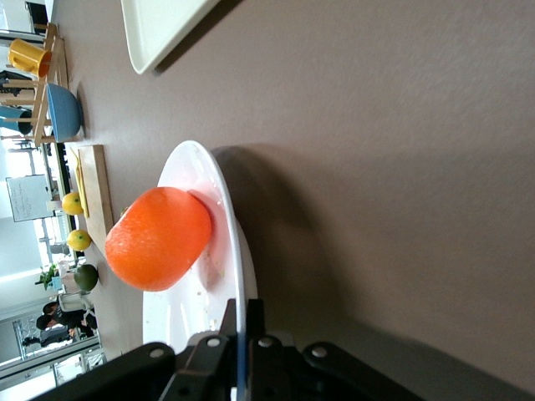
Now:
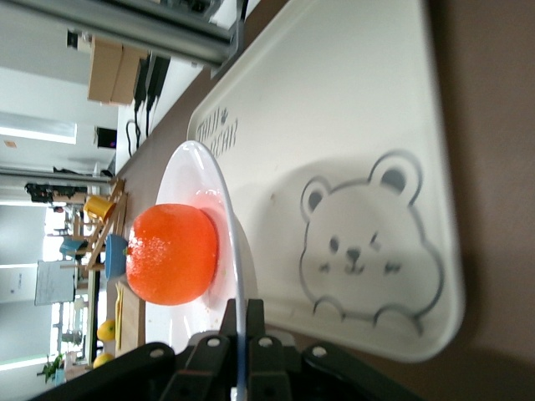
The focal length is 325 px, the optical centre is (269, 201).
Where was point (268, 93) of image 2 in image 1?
out of view
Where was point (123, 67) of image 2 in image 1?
out of view
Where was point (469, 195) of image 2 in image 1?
out of view
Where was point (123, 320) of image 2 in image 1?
[85, 183]
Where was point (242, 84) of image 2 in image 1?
out of view
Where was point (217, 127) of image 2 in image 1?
out of view
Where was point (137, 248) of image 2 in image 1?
moved
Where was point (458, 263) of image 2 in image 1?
out of view
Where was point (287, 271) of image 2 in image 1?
out of view
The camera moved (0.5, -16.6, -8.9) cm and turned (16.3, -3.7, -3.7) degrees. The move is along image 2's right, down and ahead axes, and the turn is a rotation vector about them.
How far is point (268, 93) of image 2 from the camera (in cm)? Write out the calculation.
Match in image 1: out of view, so can't triangulate
Depth ≈ 30.6 cm
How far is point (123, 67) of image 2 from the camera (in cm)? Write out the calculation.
Match in image 1: out of view, so can't triangulate
Depth ≈ 94.6 cm
